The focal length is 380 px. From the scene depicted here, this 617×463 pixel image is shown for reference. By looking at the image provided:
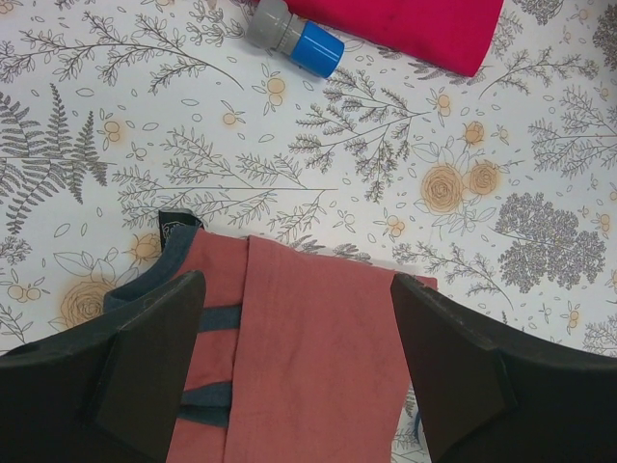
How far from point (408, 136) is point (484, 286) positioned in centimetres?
14.7

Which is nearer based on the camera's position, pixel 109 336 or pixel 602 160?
pixel 109 336

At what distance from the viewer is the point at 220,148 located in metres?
0.269

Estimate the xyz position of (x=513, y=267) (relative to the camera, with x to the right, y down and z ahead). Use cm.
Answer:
(18.9, 2.9, 33.4)

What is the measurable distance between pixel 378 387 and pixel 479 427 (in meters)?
0.225

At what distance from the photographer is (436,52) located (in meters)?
0.290

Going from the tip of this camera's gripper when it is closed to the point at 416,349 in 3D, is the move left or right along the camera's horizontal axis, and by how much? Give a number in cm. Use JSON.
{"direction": "right", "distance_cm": 3.8}

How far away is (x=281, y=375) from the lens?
26.7 cm

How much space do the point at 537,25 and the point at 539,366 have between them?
14.63 inches

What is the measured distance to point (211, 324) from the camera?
25.7 centimetres

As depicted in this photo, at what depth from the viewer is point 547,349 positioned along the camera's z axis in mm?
75

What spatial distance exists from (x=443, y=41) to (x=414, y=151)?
0.280 ft

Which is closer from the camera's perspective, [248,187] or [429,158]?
[248,187]

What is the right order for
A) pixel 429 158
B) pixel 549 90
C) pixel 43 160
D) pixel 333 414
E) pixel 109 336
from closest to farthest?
pixel 109 336 < pixel 43 160 < pixel 333 414 < pixel 429 158 < pixel 549 90

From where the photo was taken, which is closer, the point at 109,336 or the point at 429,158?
the point at 109,336

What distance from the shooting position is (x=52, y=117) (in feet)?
0.799

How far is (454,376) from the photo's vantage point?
3.58 inches

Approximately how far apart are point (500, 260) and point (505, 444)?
0.294m

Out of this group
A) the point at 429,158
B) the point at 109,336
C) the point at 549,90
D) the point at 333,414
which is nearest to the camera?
the point at 109,336

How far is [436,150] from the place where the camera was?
0.309 metres

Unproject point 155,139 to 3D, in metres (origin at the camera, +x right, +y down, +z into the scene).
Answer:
(-0.100, -0.066, 0.259)

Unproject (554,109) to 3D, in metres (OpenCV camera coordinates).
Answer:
(0.227, -0.112, 0.334)

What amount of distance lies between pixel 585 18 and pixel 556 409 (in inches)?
16.38

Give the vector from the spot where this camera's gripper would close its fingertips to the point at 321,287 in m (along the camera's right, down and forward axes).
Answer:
(0.016, 0.019, 0.119)

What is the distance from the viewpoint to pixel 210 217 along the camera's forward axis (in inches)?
10.68

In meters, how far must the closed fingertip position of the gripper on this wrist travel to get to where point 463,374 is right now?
0.075

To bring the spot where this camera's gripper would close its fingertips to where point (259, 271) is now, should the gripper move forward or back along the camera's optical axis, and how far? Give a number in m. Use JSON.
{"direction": "forward", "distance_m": 0.107}
